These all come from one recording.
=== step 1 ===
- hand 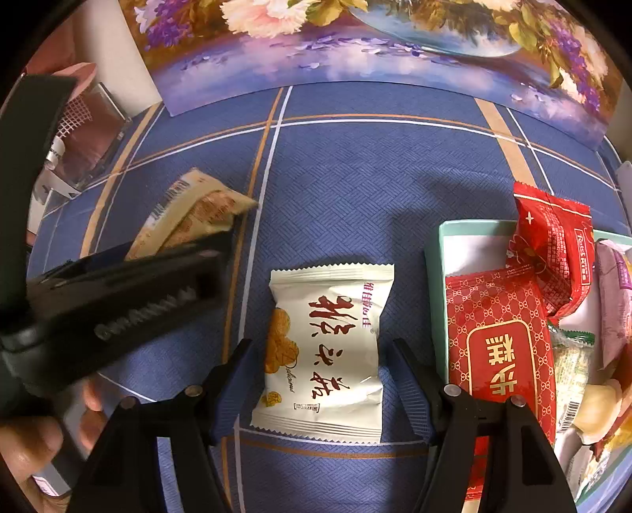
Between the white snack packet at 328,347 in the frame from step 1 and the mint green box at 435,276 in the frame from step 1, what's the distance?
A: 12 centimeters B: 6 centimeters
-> B
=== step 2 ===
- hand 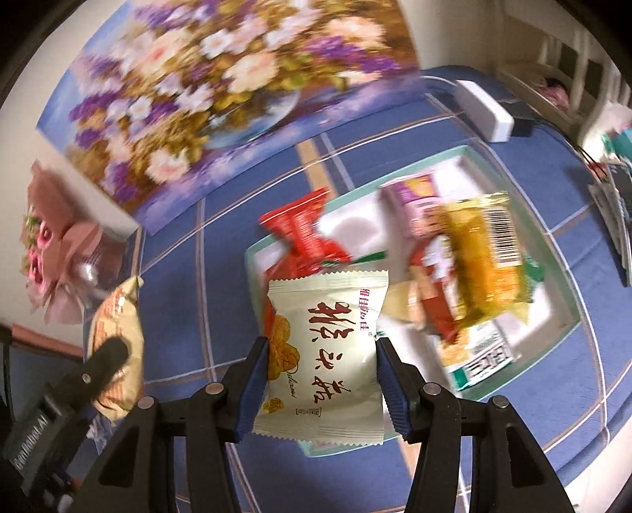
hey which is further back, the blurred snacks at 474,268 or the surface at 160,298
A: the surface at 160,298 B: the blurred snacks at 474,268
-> A
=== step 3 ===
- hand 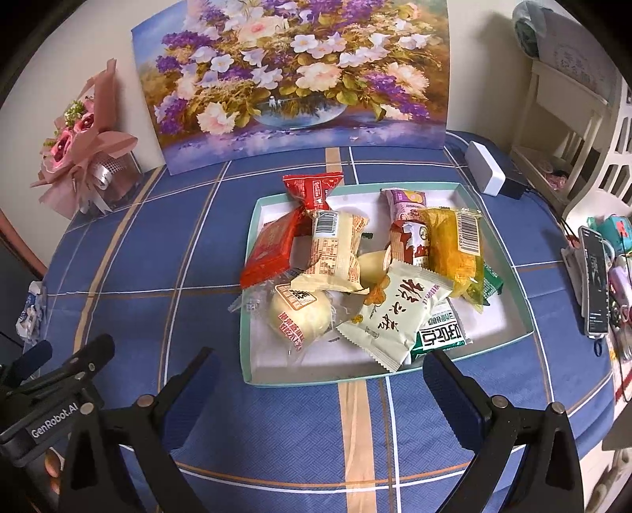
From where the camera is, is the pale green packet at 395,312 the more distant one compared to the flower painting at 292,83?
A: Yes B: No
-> B
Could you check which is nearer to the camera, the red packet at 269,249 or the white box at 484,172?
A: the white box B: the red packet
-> B
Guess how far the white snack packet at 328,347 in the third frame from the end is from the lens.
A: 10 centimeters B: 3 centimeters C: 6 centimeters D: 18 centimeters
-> A
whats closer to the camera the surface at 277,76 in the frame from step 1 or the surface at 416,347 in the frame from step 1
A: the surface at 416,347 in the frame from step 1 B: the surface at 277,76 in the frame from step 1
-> A
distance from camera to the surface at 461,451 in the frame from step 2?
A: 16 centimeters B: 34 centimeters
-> A
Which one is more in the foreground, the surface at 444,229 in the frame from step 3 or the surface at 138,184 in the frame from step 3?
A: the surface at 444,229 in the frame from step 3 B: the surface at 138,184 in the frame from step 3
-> A
